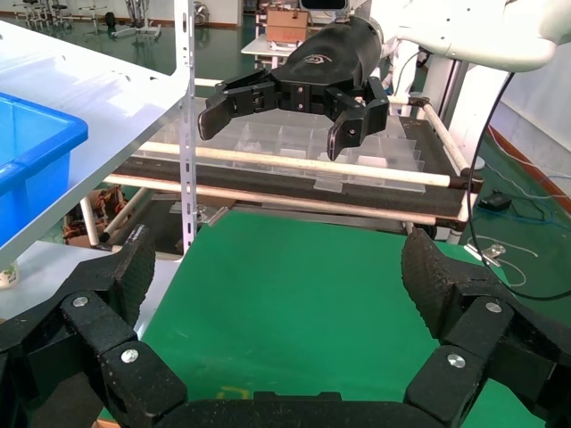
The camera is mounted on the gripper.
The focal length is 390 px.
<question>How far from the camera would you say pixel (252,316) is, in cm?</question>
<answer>58.1 cm</answer>
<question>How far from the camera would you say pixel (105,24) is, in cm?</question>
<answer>547.5 cm</answer>
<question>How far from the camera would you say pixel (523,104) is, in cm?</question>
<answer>291.3 cm</answer>
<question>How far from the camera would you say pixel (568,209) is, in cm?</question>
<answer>238.4 cm</answer>
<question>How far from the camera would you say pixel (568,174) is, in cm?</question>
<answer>241.8 cm</answer>
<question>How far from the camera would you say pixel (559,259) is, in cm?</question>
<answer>203.0 cm</answer>
